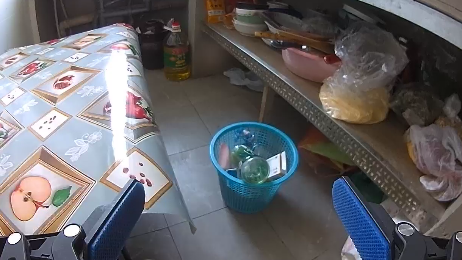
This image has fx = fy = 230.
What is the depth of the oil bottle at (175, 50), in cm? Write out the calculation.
True size ≈ 15.0 cm
Endpoints: (163, 51), (189, 49)
Apparent size = √((189 - 163)² + (51 - 49)²) = 26 px
Depth = focal length × true size / apparent size = 230 × 15.0 / 26 = 132.7 cm
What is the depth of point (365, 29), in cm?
48.7
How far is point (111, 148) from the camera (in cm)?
25.3
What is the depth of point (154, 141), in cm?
29.8
